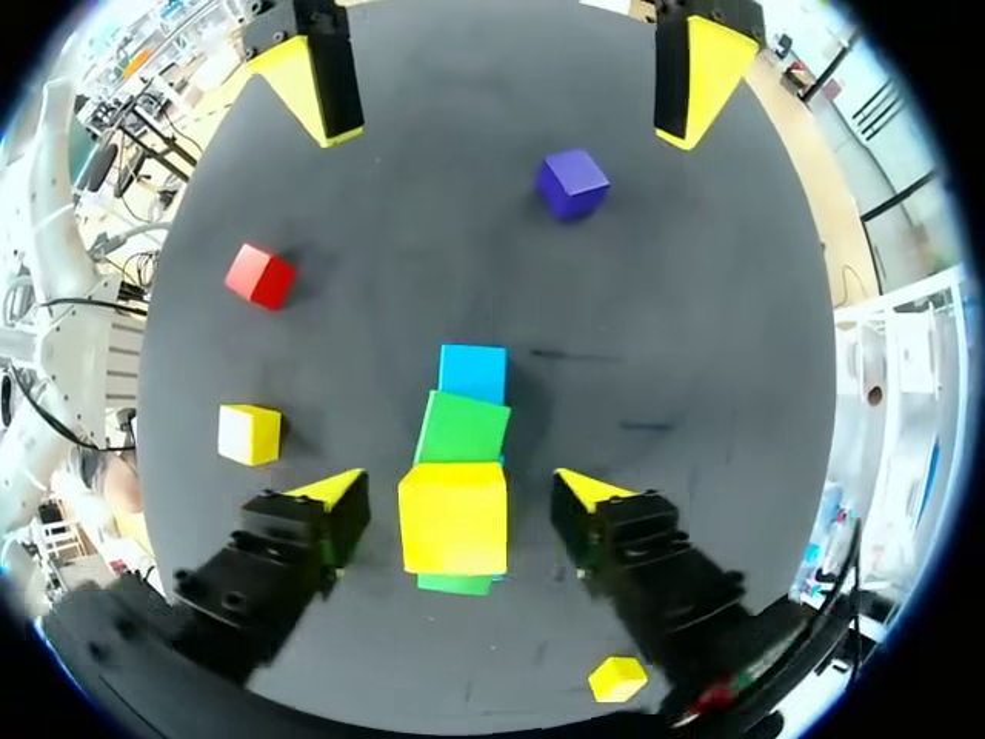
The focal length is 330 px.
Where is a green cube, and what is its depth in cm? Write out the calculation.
Location: (464, 430)
Edges: (423, 425), (502, 444)
Apparent size = sqrt((502 - 423)**2 + (444 - 425)**2) = 81 px
Physical size ~ 2.9 cm
Distance = focal length * physical size / apparent size = 330 * 2.9 / 81 = 11.8 cm
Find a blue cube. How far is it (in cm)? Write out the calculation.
Location: (470, 370)
Edges: (438, 371), (505, 376)
Apparent size = sqrt((505 - 438)**2 + (376 - 371)**2) = 67 px
Physical size ~ 2.9 cm
Distance = focal length * physical size / apparent size = 330 * 2.9 / 67 = 14.3 cm
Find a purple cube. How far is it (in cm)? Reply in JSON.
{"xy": [573, 183], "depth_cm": 15.3}
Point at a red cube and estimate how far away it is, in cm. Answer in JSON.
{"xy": [262, 276], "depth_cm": 15.6}
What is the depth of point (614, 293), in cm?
17.6
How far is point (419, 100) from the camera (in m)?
0.20
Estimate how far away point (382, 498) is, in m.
0.17
